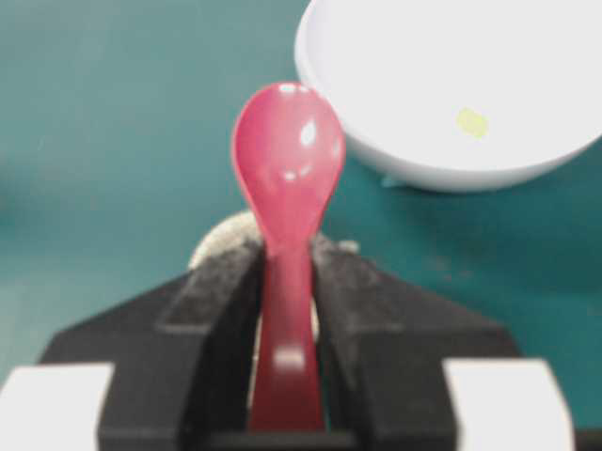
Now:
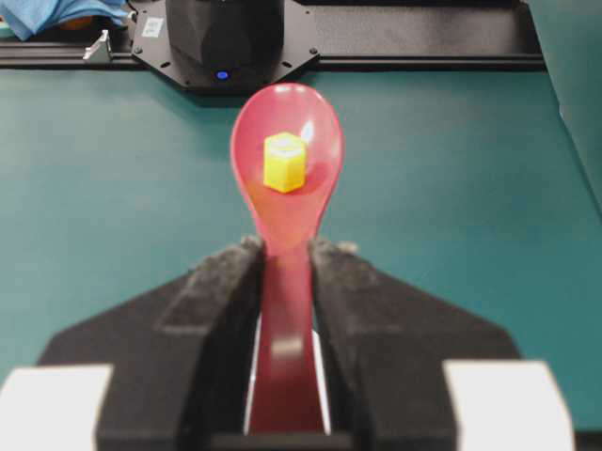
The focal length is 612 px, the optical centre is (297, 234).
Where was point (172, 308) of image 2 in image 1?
on the gripper
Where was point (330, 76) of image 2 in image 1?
out of view
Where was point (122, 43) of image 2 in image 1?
out of view
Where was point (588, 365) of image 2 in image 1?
out of view
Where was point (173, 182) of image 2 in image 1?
out of view
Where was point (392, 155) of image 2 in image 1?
out of view
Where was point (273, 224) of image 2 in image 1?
moved
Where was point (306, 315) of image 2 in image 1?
moved
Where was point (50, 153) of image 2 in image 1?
out of view
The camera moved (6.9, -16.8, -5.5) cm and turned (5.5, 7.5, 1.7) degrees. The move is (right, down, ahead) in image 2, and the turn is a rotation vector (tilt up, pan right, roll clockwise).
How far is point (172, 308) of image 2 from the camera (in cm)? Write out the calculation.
Match in image 1: it moves with the camera, so can't triangulate
Depth ~ 9.8 cm
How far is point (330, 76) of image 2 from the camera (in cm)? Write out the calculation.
Match in image 1: out of view, so can't triangulate
Depth ~ 65.9 cm
